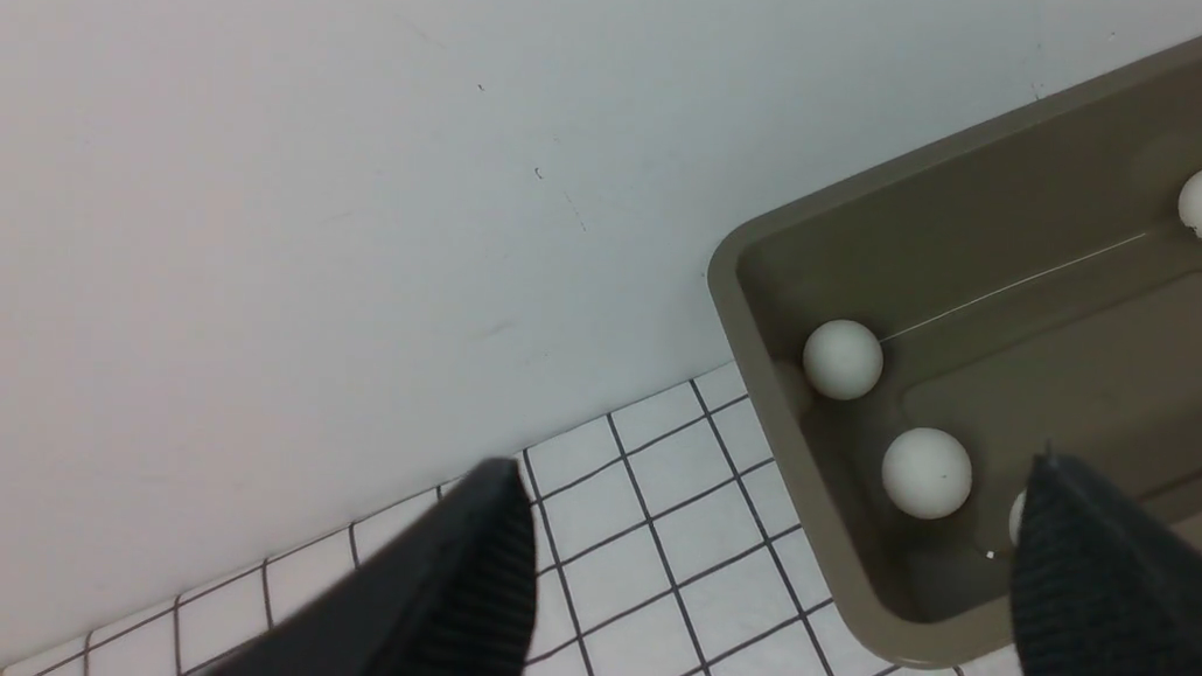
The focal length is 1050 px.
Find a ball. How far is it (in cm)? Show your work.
Position in the image: (926, 464)
Opposite edges: (927, 427), (927, 518)
Size in pixels = 518 - 427 = 91 px
Real size ≈ 3.9 cm
Depth = focal length × real size / size in pixels = 1050 × 3.9 / 91 = 45.0 cm
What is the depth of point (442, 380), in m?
0.503
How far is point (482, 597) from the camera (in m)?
0.098
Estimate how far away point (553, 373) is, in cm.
52.6
